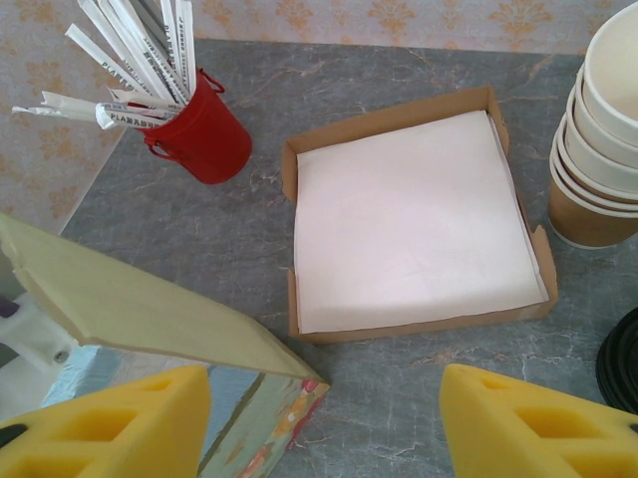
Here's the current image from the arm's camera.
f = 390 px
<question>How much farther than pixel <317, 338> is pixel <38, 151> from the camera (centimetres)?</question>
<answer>23.1</answer>
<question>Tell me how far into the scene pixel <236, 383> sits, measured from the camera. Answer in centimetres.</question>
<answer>21.6</answer>
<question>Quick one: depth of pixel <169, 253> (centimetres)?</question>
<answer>47.6</answer>
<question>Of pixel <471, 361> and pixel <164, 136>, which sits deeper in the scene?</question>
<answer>pixel <164, 136></answer>
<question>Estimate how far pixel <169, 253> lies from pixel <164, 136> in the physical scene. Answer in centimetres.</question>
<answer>14.4</answer>
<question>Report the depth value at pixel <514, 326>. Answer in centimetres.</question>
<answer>32.4</answer>
